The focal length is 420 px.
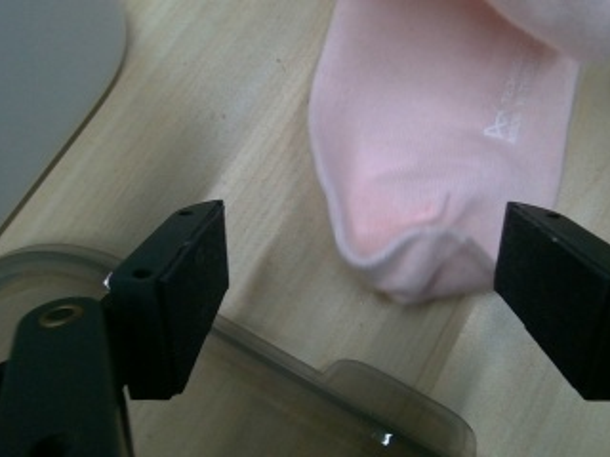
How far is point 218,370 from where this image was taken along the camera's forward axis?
0.373ft

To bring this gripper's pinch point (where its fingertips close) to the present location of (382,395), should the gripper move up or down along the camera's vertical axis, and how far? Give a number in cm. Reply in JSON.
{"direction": "down", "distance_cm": 4.3}

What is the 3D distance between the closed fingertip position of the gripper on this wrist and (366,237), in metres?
0.010

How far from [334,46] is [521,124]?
6.5cm

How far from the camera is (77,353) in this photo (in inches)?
2.24

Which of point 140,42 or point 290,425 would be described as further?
point 140,42

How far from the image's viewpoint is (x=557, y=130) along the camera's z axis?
0.125 m

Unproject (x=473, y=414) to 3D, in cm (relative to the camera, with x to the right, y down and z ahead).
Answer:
(4.6, 5.1, 10.9)

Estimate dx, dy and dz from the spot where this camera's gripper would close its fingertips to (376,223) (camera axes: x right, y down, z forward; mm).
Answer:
(3, -3, 10)

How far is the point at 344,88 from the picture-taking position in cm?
13.0

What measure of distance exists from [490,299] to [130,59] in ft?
0.434

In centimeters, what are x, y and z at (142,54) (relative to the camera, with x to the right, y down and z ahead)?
(-5.1, -5.5, 13.5)

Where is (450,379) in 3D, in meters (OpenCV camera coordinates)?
(0.040, 0.042, 0.111)

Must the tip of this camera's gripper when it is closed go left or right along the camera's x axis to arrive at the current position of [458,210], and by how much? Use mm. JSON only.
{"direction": "right", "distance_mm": 28}

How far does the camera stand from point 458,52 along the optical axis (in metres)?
0.132

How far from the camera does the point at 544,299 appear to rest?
0.076 meters

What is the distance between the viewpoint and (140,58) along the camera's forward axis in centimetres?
13.4

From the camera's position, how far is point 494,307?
11.5 cm

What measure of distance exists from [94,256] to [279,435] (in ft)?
0.233

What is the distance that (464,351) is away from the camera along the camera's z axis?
0.369 ft

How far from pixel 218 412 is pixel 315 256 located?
0.161 ft

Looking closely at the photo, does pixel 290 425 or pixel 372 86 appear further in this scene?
pixel 372 86

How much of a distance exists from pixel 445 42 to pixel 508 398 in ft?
0.365

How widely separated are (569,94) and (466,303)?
78 millimetres
